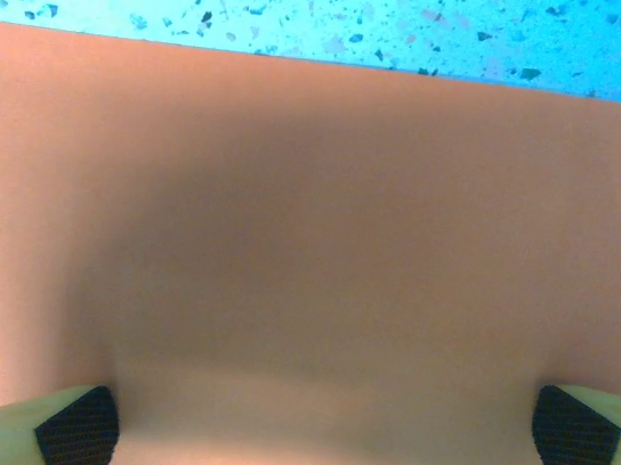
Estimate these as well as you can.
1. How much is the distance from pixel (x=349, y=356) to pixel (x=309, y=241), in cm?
2.6 cm.
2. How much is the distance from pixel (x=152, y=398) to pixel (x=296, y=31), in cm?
8.2 cm.
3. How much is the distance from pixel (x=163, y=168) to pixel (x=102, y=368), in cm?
4.5 cm.
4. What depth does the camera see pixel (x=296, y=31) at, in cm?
8.9 cm.
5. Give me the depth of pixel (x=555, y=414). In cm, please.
8.4 cm.
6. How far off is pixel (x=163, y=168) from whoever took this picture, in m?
0.091 m.
